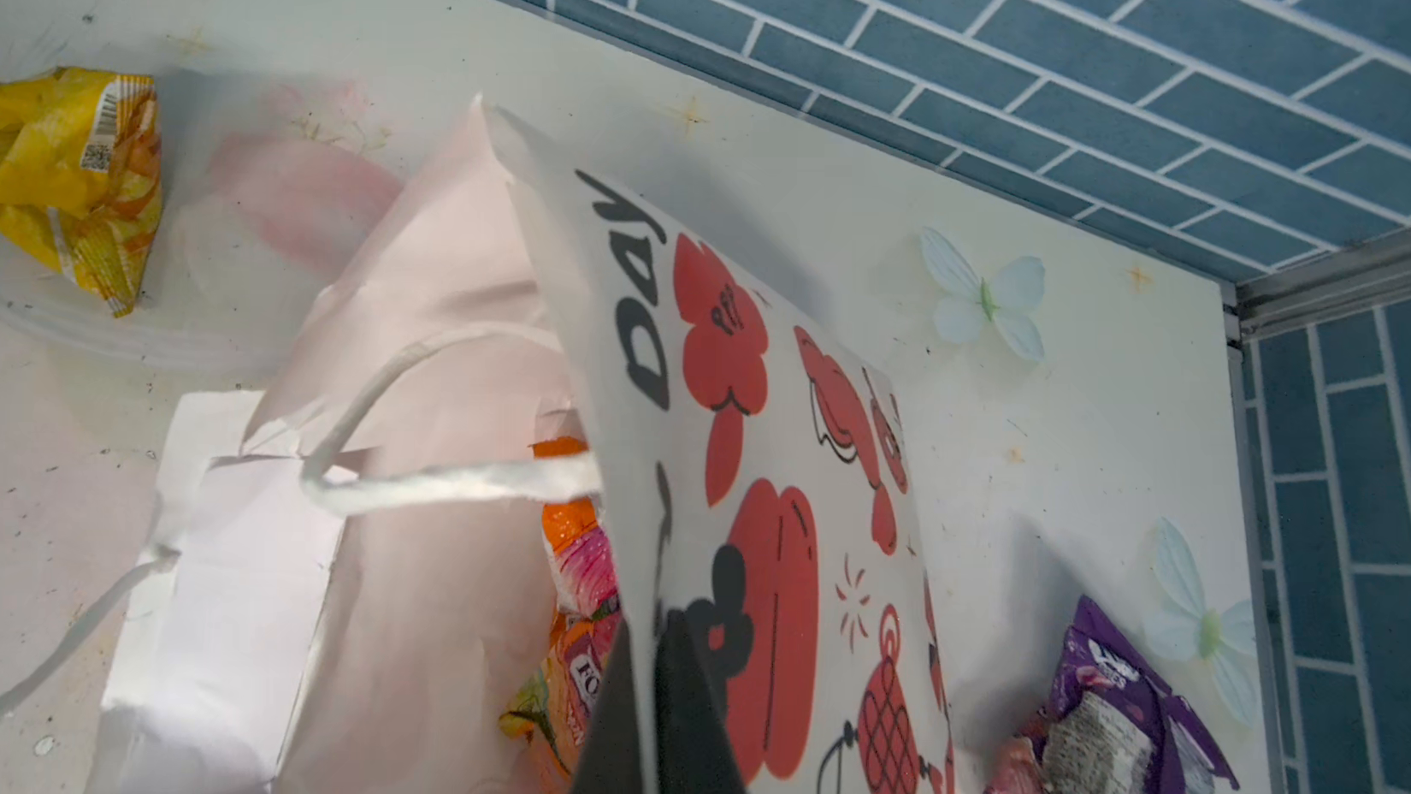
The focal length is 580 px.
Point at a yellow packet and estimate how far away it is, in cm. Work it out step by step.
Position in the image: (54, 168)
Opposite edges: (30, 254), (84, 69)
Span in the image = √((84 - 30)² + (254 - 69)²) = 193 px
True span ≈ 8.7 cm
Distance from the camera = focal length · true span / span in the image = 580 · 8.7 / 193 = 26.1 cm
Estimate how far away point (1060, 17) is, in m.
0.345
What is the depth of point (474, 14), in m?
0.412
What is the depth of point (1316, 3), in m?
0.305
